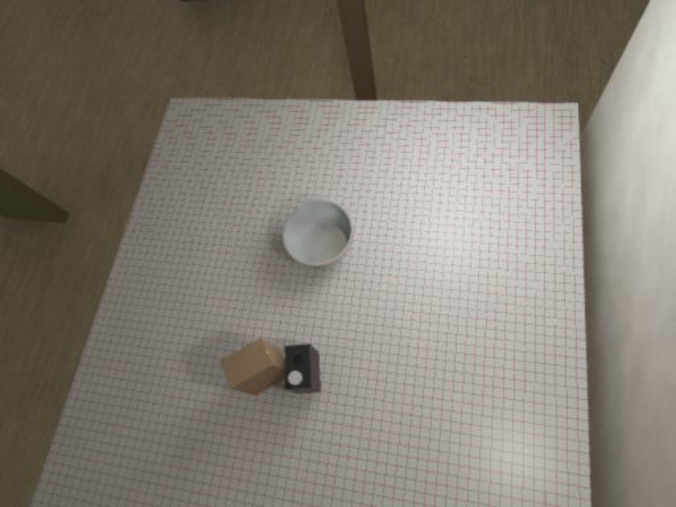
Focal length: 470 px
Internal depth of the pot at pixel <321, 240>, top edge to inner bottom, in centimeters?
roughly 6.2cm
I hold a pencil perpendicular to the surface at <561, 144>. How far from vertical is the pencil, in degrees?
roughly 0 degrees
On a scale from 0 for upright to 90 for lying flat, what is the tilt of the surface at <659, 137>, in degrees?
roughly 0 degrees
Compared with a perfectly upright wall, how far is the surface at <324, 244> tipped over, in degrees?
roughly 90 degrees
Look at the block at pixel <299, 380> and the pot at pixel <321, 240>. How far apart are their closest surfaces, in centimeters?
roughly 14.6cm
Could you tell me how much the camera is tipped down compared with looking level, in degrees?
roughly 66 degrees
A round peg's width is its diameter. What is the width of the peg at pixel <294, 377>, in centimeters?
roughly 2.2cm
